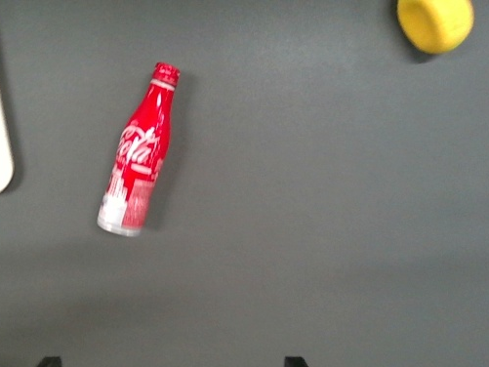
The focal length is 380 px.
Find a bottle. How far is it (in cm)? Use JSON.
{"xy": [143, 143], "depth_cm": 39.6}
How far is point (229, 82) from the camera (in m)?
0.43
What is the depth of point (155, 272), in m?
0.48
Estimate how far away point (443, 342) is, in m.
0.51
